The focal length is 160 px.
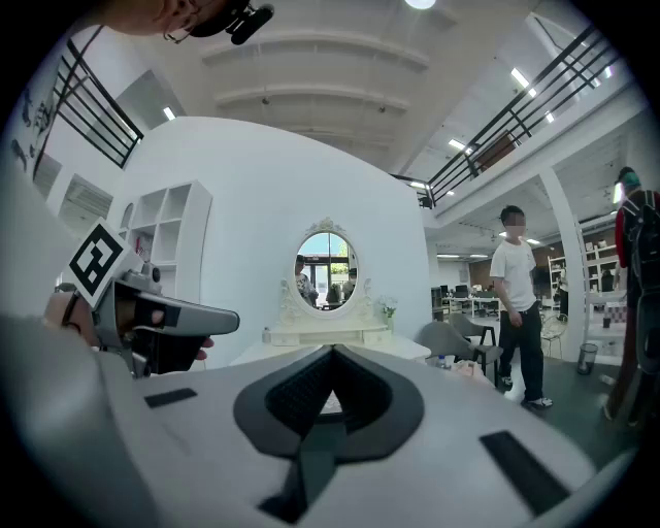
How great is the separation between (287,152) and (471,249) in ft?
20.207

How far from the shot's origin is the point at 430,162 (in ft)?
13.088

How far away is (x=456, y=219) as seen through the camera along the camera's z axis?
259.1cm

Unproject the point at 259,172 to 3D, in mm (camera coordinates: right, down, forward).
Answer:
(-625, -806, 1148)

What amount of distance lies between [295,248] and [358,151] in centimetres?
476.0

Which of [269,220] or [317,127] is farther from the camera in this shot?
[317,127]

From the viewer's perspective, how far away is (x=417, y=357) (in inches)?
25.24

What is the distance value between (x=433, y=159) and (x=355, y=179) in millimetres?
4906

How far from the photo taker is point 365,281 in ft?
3.568

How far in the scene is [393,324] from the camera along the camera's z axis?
1024 millimetres

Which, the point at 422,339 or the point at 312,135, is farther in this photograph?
the point at 312,135

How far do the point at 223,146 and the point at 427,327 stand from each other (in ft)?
8.156

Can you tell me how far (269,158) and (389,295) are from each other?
1.555 metres

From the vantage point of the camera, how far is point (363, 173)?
1283mm

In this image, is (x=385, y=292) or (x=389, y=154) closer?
(x=385, y=292)

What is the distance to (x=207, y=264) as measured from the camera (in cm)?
99.2

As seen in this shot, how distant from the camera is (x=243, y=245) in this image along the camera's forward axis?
105.1 centimetres

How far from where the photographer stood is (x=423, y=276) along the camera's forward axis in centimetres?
121.5

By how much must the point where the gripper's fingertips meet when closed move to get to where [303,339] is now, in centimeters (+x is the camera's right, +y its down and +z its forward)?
(-16.9, 39.7, 79.2)

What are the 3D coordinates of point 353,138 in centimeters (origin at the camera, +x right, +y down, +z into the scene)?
(60.0, -368.4, 373.0)

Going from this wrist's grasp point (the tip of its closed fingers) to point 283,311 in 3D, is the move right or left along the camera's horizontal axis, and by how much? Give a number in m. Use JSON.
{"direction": "left", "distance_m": 0.323}

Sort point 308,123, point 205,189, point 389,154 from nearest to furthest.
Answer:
point 205,189, point 308,123, point 389,154

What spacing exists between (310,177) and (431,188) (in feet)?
11.569

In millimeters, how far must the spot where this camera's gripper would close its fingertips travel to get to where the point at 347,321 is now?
998

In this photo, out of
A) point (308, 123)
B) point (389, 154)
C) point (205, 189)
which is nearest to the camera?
point (205, 189)

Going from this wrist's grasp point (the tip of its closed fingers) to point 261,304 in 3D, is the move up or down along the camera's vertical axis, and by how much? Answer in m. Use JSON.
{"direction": "down", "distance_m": 0.211}

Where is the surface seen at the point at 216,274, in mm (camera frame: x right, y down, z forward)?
(-854, 60, 992)
